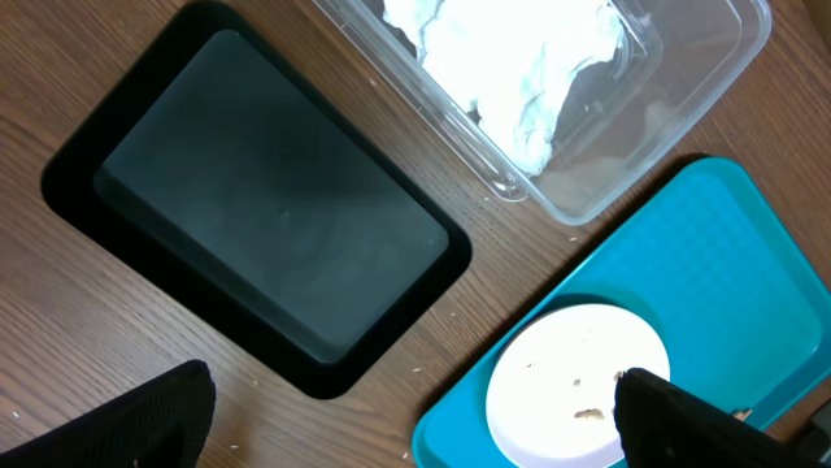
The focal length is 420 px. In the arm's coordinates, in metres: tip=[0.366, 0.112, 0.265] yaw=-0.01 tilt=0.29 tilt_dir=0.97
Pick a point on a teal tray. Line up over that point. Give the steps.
Teal tray: at (699, 265)
Spot straight below the gripper: (364, 208)
Gap right in the picture ≈ 0.330 m
Gap up in the picture ≈ -0.062 m
Picture right, in the arm's axes = (cos(yaw), sin(yaw)) = (cos(-0.01), sin(-0.01)) = (1.000, -0.010)
Picture up, in the arm's axes = (-sin(yaw), cos(yaw)) = (0.010, 1.000)
Move = gap right * picture right + gap up * picture up = 0.330 * (1.000, -0.010) + (-0.062) * (0.010, 1.000) = (0.329, -0.065) m
Goal = tip + move = (0.366, 0.112) + (0.329, -0.065) = (0.695, 0.047) m
Length of the move = sqrt(0.329^2 + (-0.065)^2) = 0.335 m
Already lined up (within 0.02 m)? 0.335 >= 0.02, so no
